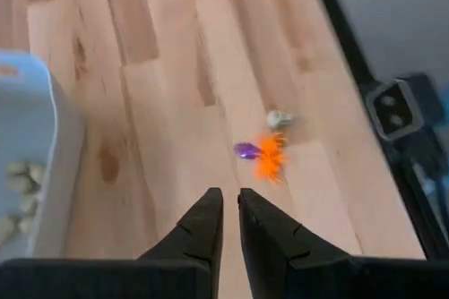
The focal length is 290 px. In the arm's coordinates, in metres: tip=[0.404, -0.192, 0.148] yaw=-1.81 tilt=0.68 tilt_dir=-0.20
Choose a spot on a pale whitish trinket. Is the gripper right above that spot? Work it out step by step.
Pale whitish trinket: pixel (279, 119)
Going straight down, the gripper lands at: (225, 231)
Gap right in the image ≈ 0.051 m
Gap up in the image ≈ 0.098 m
Image right, in the arm's axes = (cos(yaw), sin(yaw)) = (cos(-1.81), sin(-1.81)) = (-0.237, -0.972)
Image up, in the arm's axes = (-sin(yaw), cos(yaw)) = (0.972, -0.237)
Move = gap right × image right + gap up × image up = 0.051 × (-0.237, -0.972) + 0.098 × (0.972, -0.237) = (0.083, -0.073) m
Target = tip + move = (0.404, -0.192) + (0.083, -0.073) = (0.487, -0.265) m
Length of the move = √(0.083² + (-0.073)²) = 0.111 m
Lined up (within 0.02 m)? 0.111 ≥ 0.02, so no
